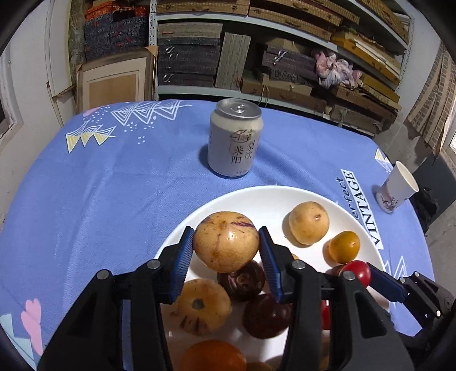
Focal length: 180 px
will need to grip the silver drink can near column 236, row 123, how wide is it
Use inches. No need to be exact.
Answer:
2 in
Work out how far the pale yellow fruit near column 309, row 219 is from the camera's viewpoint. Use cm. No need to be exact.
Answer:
16 cm
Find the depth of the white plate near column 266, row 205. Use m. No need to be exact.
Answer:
0.18 m
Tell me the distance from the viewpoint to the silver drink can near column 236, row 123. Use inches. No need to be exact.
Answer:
7 in
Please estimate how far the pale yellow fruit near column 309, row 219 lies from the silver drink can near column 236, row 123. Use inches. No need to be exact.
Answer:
5 in
